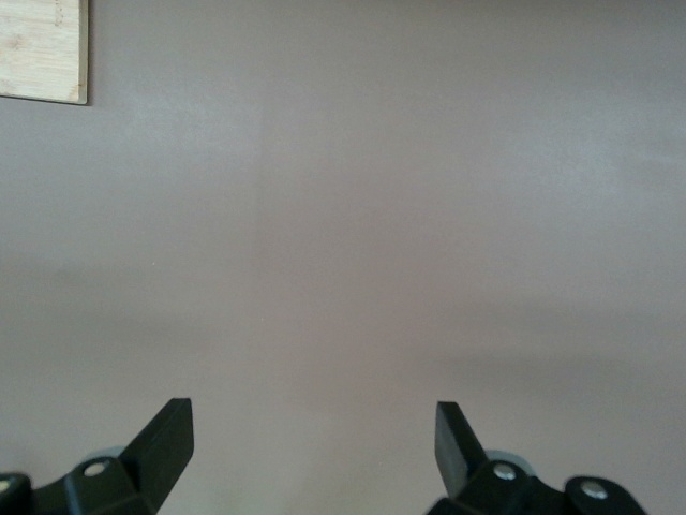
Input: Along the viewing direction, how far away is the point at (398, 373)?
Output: 586 mm
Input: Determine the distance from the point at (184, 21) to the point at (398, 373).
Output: 548 mm
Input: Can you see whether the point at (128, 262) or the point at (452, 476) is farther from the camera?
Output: the point at (128, 262)
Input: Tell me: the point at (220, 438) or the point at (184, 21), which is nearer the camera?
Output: the point at (184, 21)
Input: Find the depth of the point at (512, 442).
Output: 593 mm
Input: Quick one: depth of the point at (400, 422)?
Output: 597 mm
